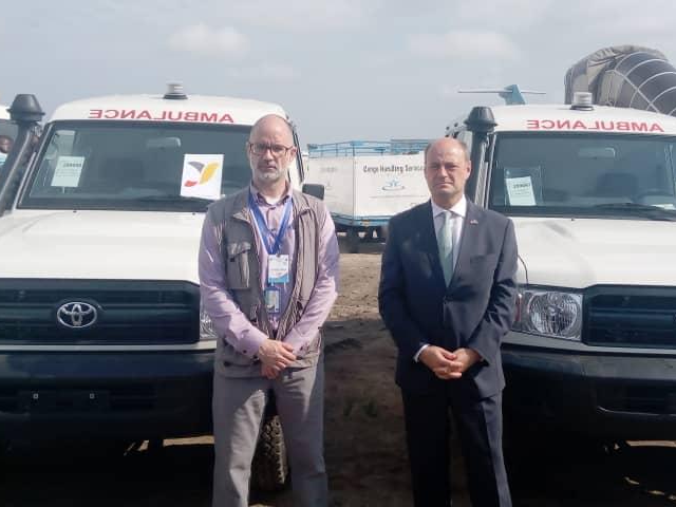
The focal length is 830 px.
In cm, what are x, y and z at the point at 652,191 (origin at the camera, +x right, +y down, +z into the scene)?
(193, -38, 499)

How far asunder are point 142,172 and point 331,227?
6.62 feet

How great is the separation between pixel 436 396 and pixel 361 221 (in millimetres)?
14110

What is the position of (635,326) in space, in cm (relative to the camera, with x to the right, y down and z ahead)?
(135, 33, 369)

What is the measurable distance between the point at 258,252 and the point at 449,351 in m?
0.85

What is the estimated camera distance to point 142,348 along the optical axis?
12.3ft

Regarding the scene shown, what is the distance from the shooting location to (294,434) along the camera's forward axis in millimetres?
3379

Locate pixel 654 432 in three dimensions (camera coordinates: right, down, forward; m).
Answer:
(1.40, 0.79, 3.58)

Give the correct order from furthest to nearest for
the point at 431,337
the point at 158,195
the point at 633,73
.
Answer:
the point at 633,73 > the point at 158,195 > the point at 431,337

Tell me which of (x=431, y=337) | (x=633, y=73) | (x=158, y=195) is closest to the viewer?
(x=431, y=337)

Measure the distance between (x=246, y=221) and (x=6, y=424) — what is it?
54.3 inches

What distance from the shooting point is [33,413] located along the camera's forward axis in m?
3.61

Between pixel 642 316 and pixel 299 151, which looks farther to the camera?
pixel 299 151

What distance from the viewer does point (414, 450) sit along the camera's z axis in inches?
132

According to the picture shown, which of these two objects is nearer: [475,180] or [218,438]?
[218,438]

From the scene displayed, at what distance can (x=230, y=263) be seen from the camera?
130 inches

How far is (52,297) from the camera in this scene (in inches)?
147

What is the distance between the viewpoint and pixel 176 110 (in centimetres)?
535

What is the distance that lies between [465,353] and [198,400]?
1219mm

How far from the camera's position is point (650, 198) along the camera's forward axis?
4945mm

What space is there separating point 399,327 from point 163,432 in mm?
1189

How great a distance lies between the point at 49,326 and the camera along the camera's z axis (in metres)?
3.72
